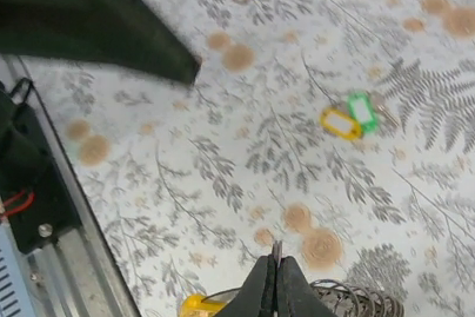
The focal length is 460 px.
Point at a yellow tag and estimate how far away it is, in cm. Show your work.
Position in the image: (335, 121)
Endpoints: (322, 114), (361, 136)
Span in the image = √((361 - 322)² + (136 - 114)²) = 45 px
Physical span ≈ 4.9 cm
Distance = focal length × physical span / span in the image = 460 × 4.9 / 45 = 50.1 cm
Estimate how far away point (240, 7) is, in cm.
58.8
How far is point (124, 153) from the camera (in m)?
0.526
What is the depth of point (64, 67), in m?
0.597
